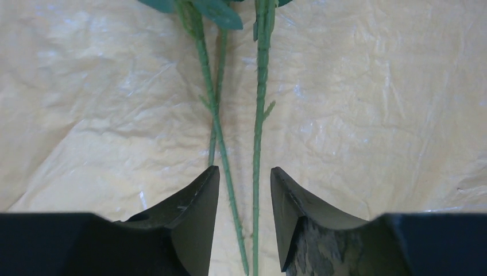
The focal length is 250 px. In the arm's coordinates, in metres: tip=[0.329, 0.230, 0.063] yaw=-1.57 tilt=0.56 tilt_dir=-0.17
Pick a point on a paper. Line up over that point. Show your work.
Paper: at (376, 126)
Where the gripper would land: (237, 140)
Error right in the picture ~ 0.122 m
Error up in the picture ~ 0.007 m
Picture right, in the arm's axes = (cos(yaw), sin(yaw)) = (cos(-1.57), sin(-1.57)) = (0.001, -1.000)
Picture up, in the arm's axes = (-sin(yaw), cos(yaw)) = (1.000, 0.001)
Move = error right * picture right + error up * picture up = 0.122 * (0.001, -1.000) + 0.007 * (1.000, 0.001) = (0.007, -0.122) m
New position = tip + move = (0.329, 0.230) + (0.007, -0.122) = (0.336, 0.108) m
Length of the move = sqrt(0.007**2 + (-0.122)**2) = 0.122 m
Lined up to begin with (within 0.02 m)? 0.122 >= 0.02, so no
